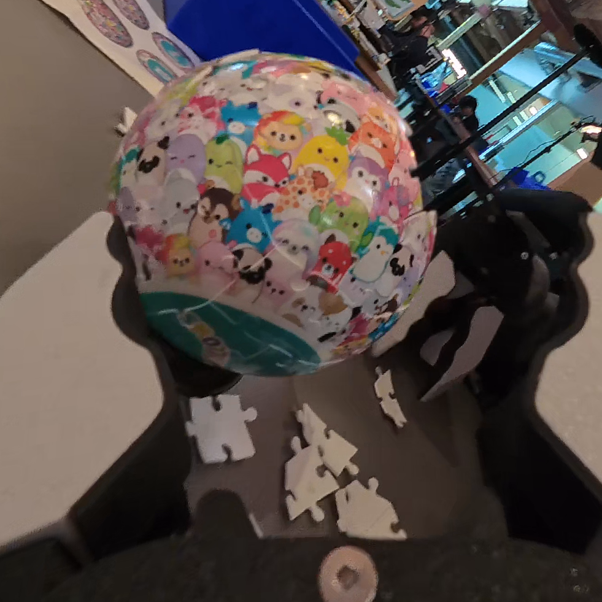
Q: Which of the two, point column 531, row 165 or point column 155, row 207, is further from the camera?
A: point column 531, row 165
Q: what's the real distance point column 388, row 464 to point column 5, row 231
Answer in centimeters. Leave out the unit.
A: 22.6
Q: i need the depth for point column 332, row 223
Answer in centimeters. Leave out the unit.
A: 14.6
Q: Based on this photo, what's the distance between point column 332, row 223 and point column 531, row 165? Answer in centimeters. Leave out the unit.
A: 510.3
Q: depth from camera for point column 515, row 329
Answer in centimeters. Leave out the unit.
A: 45.0
Q: What's farther from the viewpoint: point column 388, row 464 or point column 5, row 231?
A: point column 388, row 464
